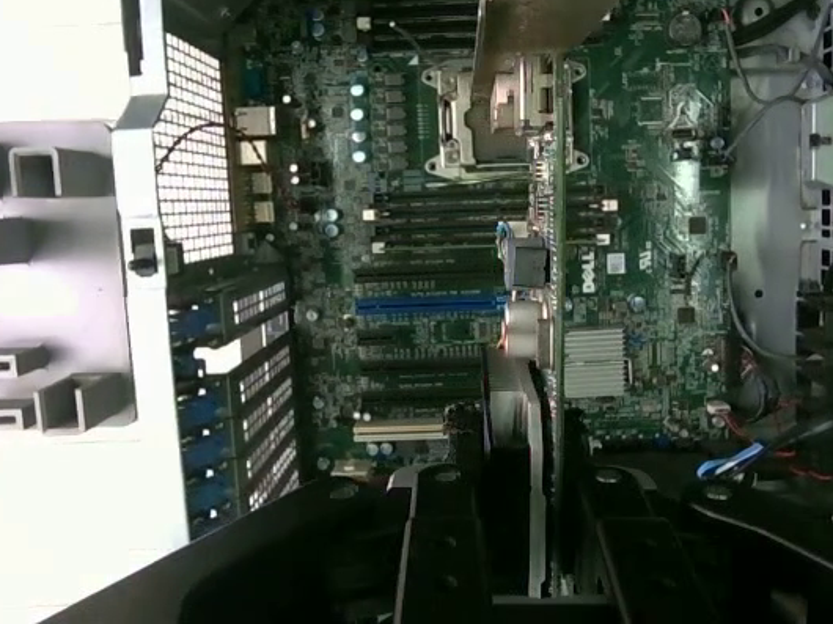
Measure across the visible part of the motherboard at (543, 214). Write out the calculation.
Physical size ≈ 29.4 cm
Endpoints: (266, 236), (728, 200)
Size in the image = √((728 − 266)² + (236 − 200)²) = 463 px
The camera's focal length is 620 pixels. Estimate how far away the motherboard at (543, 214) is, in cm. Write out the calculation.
Distance from the camera = focal length × physical size / size in the image = 620 × 29.4 / 463 = 39.4 cm
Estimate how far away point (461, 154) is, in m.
0.388
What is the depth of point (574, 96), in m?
0.389
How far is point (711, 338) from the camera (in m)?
0.402
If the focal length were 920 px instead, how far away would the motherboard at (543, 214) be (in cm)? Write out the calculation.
Distance from the camera = focal length × physical size / size in the image = 920 × 29.4 / 463 = 58.4 cm
